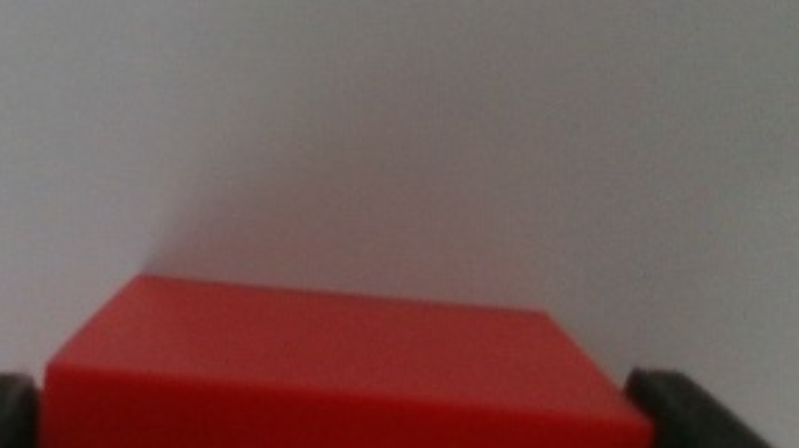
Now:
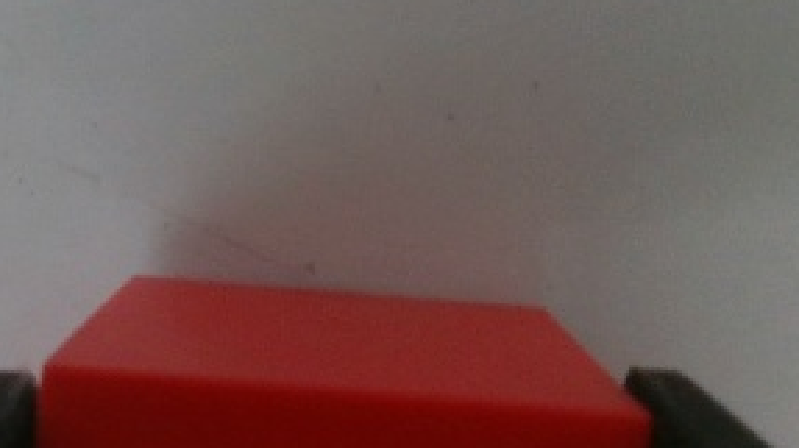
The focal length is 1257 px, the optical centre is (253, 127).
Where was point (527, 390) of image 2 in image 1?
on the gripper
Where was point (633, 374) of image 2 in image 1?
on the gripper
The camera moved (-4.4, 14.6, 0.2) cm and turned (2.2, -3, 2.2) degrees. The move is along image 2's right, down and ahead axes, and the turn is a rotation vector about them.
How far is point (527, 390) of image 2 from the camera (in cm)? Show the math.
In image 1: it moves with the camera, so can't triangulate
Depth ≈ 11.5 cm
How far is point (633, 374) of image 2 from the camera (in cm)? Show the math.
In image 1: it moves with the camera, so can't triangulate
Depth ≈ 12.1 cm
